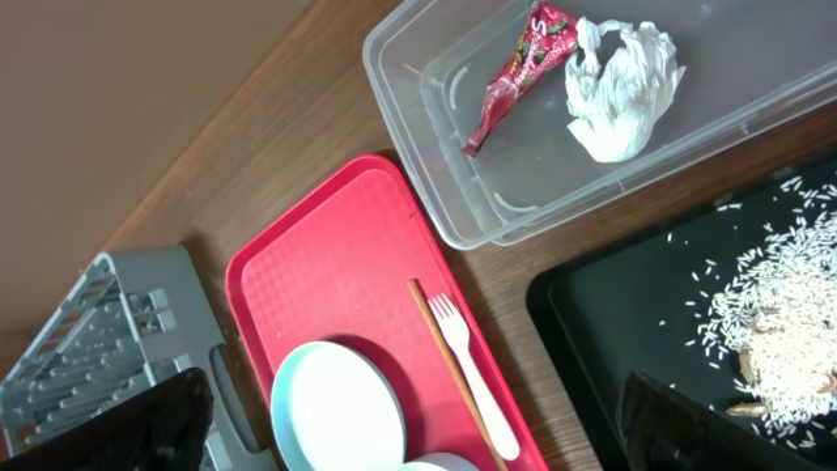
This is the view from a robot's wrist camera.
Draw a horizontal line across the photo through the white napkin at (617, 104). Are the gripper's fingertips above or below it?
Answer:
below
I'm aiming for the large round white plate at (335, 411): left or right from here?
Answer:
left
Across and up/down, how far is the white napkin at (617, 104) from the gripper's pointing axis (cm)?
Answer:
right by 14.2, up by 3.1
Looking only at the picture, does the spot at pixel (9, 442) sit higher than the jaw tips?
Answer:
no
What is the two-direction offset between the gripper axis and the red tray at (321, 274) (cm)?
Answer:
left by 10.9, down by 17.2
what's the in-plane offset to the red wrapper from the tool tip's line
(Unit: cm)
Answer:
right by 10.5, up by 7.1
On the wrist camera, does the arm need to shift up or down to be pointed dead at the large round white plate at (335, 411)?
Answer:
down
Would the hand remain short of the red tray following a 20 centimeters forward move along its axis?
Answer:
yes
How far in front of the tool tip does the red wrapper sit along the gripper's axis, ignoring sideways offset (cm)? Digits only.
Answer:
30.4
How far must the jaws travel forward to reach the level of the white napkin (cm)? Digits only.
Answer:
23.9
